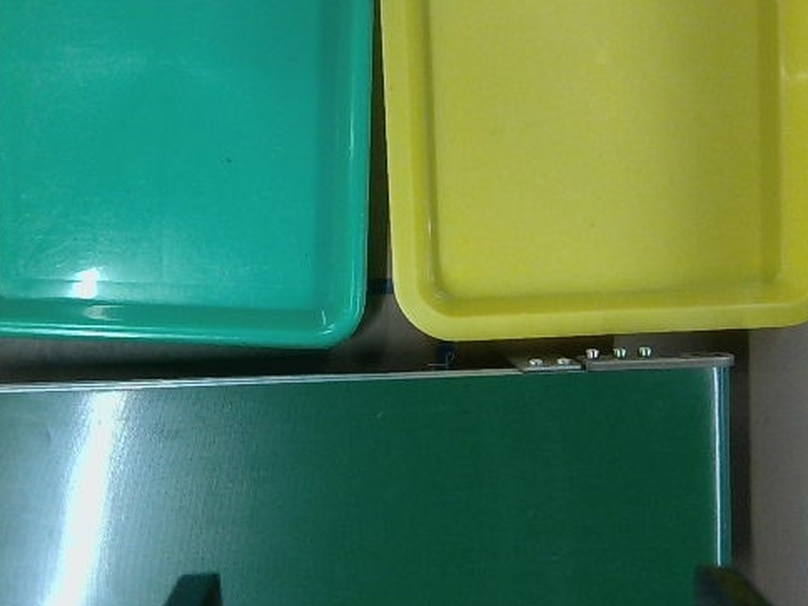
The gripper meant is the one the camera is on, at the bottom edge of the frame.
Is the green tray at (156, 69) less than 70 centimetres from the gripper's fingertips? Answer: Yes
